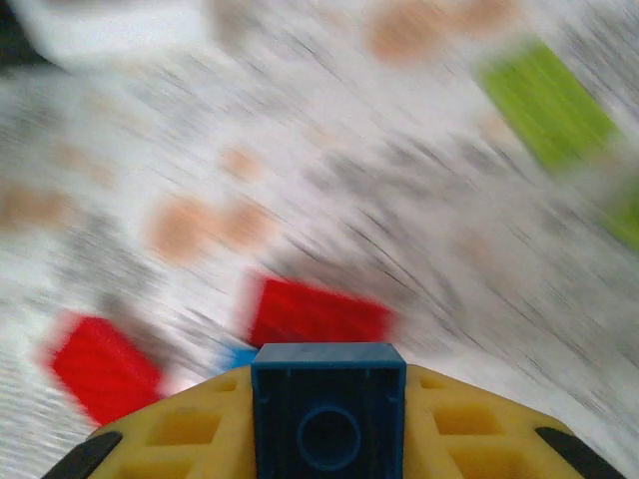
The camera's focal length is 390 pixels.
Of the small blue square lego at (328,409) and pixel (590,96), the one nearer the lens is the small blue square lego at (328,409).
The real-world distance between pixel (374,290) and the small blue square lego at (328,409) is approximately 0.117 metres.
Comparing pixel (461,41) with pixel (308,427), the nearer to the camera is pixel (308,427).
